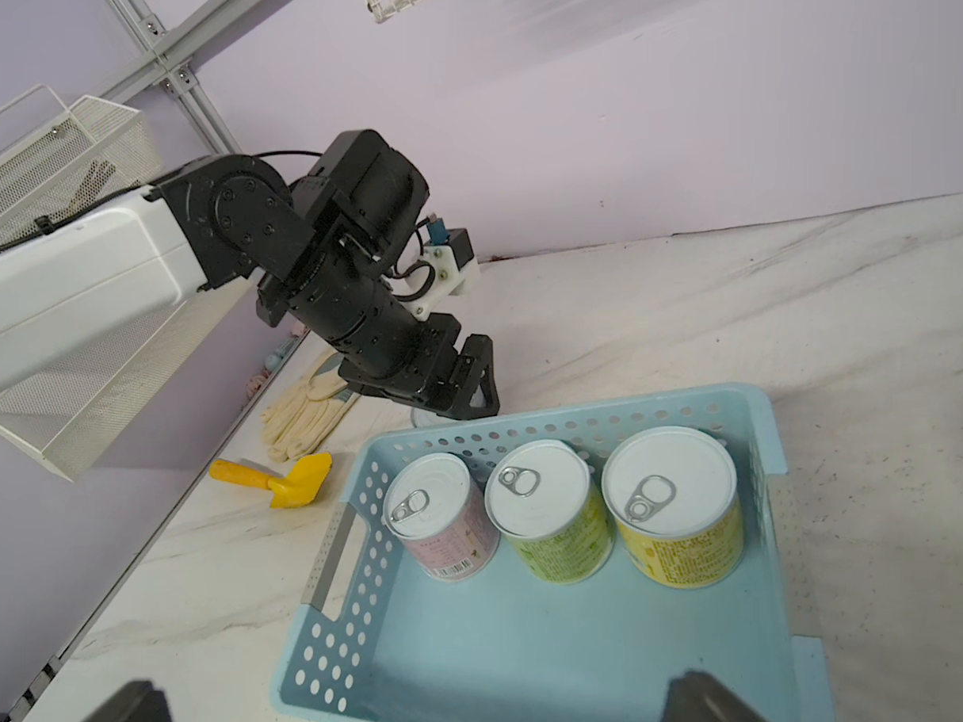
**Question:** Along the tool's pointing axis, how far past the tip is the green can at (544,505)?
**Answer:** 230 mm

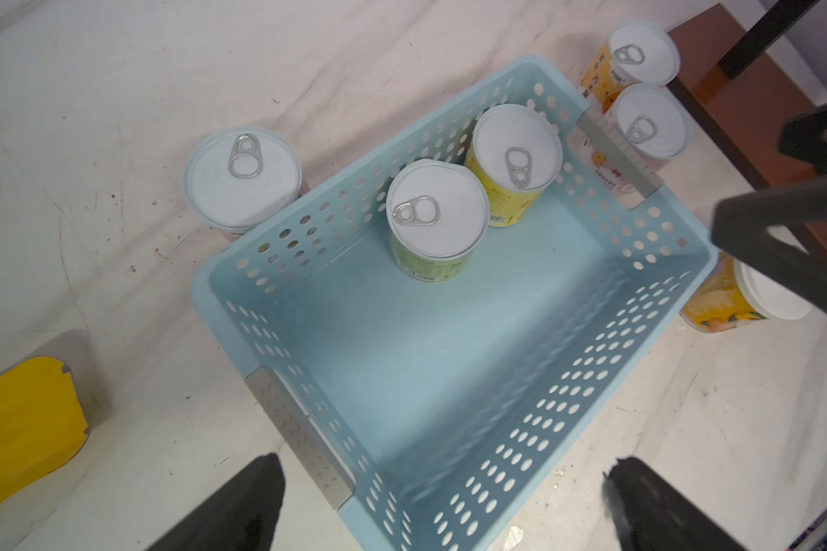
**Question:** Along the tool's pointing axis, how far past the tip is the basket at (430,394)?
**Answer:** 143 mm

